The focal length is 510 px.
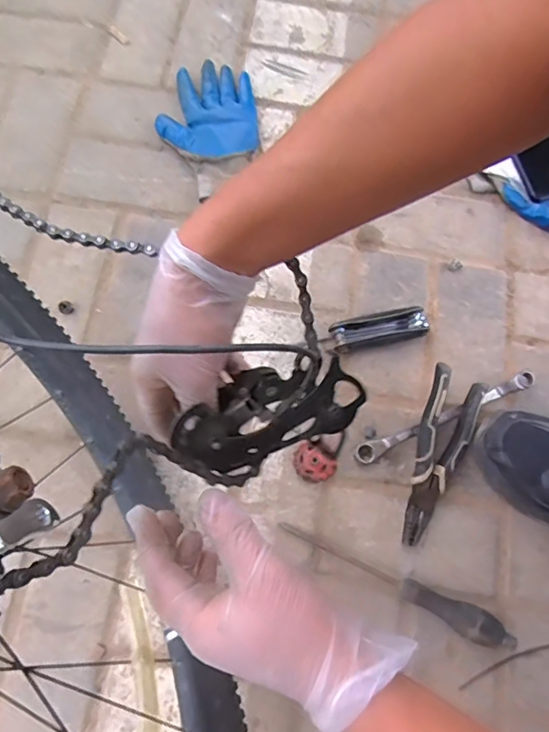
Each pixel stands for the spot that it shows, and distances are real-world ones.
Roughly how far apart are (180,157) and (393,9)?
397 mm

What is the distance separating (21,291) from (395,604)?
484mm

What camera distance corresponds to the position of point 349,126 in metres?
0.247

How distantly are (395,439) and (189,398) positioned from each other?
0.309m

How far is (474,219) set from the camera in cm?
66.0

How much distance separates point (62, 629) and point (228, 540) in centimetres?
34.6

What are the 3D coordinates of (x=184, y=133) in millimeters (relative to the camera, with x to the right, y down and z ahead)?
(-116, -300, 661)

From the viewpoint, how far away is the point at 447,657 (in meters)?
0.523

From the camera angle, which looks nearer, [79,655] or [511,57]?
[511,57]

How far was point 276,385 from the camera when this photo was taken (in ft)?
1.168

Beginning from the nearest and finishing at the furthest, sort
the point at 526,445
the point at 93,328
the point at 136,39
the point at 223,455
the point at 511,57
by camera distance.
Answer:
1. the point at 511,57
2. the point at 223,455
3. the point at 526,445
4. the point at 93,328
5. the point at 136,39

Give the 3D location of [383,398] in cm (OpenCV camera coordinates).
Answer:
(12.7, 3.7, 59.5)

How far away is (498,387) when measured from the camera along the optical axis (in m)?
0.596

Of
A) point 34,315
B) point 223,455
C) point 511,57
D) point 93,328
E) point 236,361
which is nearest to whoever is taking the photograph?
point 511,57

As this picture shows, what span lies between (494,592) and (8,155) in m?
0.784

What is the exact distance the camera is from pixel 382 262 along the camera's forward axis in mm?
641

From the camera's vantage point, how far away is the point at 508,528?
0.560 m

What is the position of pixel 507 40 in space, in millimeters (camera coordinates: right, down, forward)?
(99, -138, 217)

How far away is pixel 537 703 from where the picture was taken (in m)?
0.509

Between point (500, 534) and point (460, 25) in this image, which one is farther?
point (500, 534)

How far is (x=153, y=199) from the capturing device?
2.159 ft

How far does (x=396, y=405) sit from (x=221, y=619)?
37.7cm

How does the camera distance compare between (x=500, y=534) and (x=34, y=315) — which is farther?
(x=500, y=534)
